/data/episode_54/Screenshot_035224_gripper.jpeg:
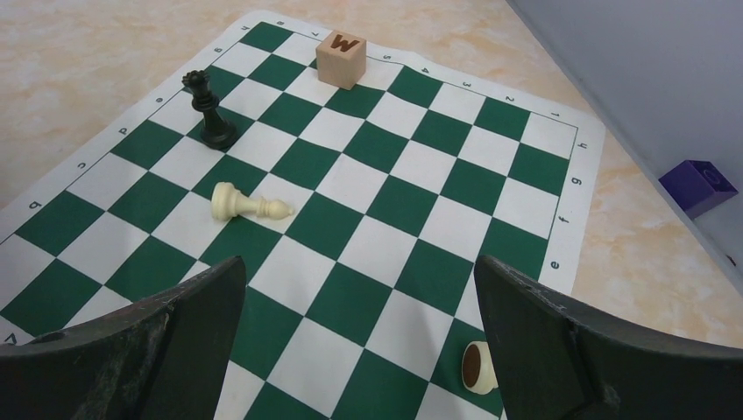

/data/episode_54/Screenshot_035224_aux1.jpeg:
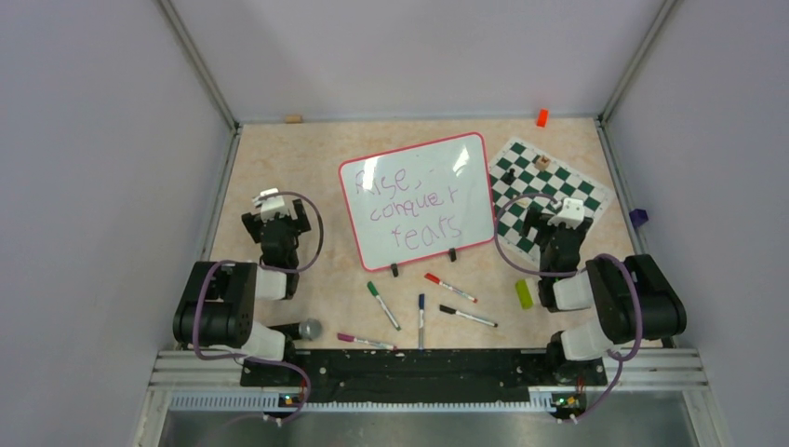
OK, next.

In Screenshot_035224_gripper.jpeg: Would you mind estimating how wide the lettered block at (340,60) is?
0.042 m

